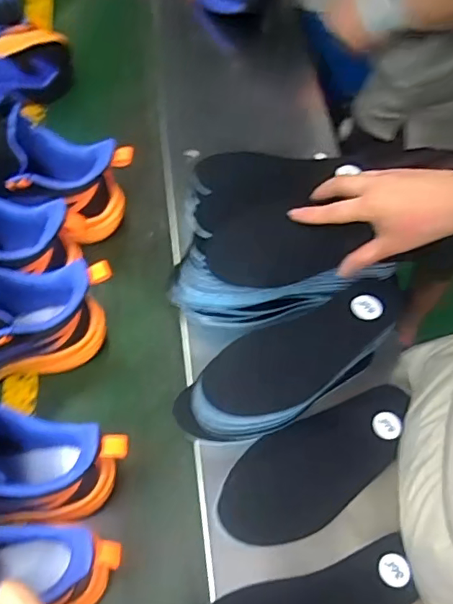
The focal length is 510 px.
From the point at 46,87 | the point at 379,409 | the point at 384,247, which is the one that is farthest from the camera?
the point at 46,87

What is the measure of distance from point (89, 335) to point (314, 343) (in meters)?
0.22

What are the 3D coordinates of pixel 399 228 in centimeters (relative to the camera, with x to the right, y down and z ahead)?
(14.1, -5.7, 47.3)

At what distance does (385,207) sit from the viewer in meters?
0.47

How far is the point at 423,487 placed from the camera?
0.42m

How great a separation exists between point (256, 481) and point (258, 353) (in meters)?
0.12

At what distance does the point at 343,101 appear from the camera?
141.9 cm

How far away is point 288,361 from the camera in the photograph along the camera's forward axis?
483mm

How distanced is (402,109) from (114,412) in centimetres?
63.7

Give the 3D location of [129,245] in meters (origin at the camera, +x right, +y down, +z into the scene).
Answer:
(-0.122, -0.064, 0.624)

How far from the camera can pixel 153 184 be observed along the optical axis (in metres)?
0.68

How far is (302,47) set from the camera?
53.74 inches

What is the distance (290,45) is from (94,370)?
1.10 m

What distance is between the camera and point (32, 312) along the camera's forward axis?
522 millimetres

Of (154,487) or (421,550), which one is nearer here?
(421,550)

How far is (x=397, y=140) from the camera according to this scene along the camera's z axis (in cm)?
89.1

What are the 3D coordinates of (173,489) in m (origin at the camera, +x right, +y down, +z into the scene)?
(-0.058, 0.200, 0.510)

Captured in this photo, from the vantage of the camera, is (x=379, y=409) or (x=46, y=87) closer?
(x=379, y=409)

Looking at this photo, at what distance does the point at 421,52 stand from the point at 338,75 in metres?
0.61

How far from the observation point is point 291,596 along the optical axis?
42.7cm

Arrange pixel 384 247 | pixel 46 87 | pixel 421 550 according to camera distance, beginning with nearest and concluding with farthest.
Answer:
pixel 421 550 < pixel 384 247 < pixel 46 87

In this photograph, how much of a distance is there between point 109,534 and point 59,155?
1.348 ft

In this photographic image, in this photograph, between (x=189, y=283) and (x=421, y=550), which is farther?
(x=189, y=283)
